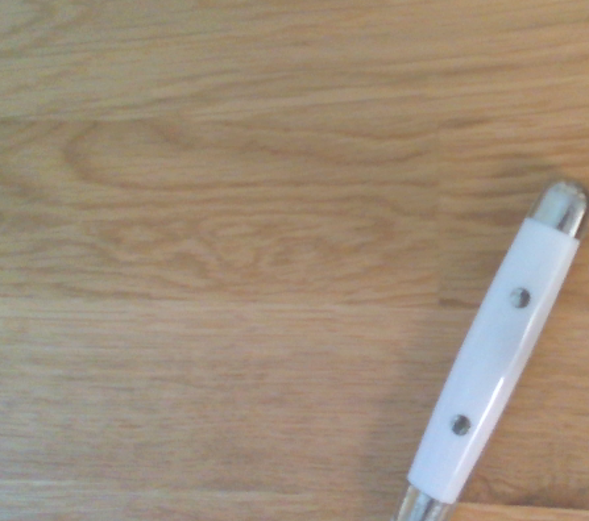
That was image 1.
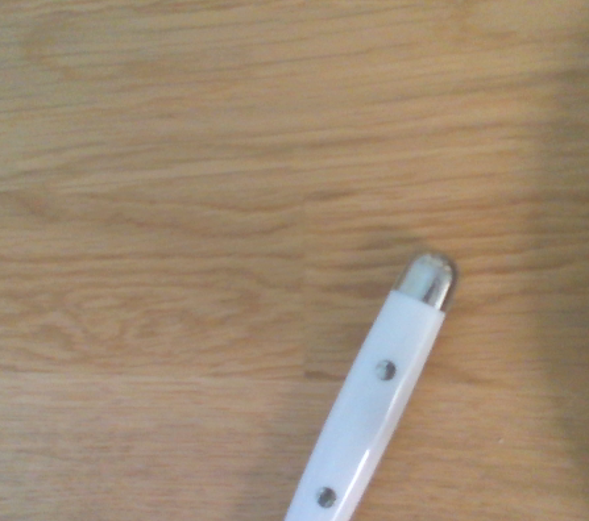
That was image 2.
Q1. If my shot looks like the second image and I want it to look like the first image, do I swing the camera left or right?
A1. left

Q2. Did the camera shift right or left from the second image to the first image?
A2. left

